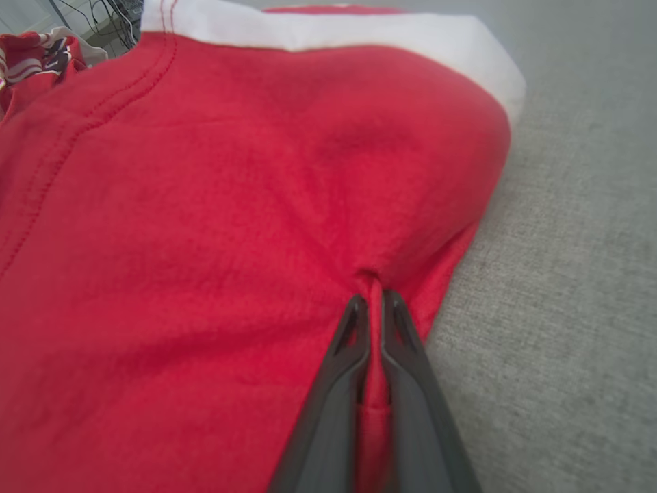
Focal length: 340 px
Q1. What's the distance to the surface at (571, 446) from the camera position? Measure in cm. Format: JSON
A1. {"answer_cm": 6.6}

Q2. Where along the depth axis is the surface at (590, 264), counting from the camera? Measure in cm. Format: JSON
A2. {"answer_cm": 8.8}

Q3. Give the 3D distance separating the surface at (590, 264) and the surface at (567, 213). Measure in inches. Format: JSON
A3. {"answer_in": 0.8}

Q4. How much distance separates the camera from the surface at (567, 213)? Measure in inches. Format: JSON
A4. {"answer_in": 4.0}

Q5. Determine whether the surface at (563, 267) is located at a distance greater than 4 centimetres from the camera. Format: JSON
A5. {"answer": true}

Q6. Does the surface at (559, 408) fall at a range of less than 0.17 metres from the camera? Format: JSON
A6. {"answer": true}

